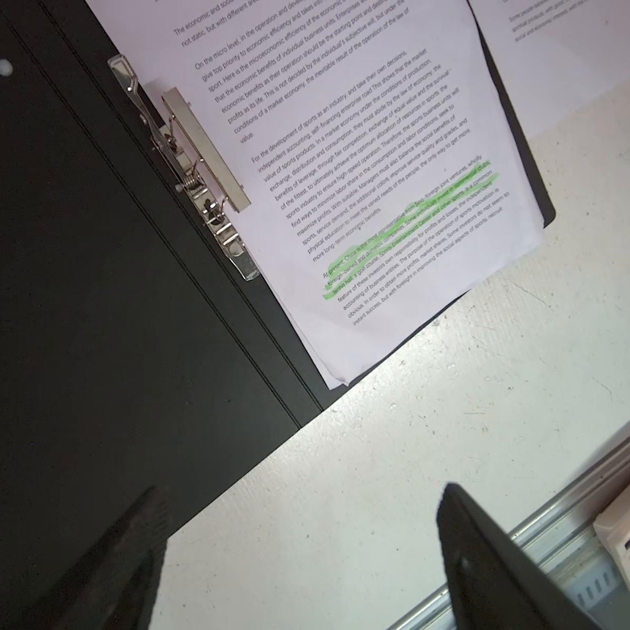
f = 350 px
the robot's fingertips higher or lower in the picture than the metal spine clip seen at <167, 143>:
lower
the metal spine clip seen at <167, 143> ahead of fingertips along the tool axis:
0.168 meters
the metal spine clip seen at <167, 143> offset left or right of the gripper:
0.074 meters to the left
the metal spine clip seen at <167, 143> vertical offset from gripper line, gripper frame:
0.077 meters up
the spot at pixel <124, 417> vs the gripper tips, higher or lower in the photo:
higher
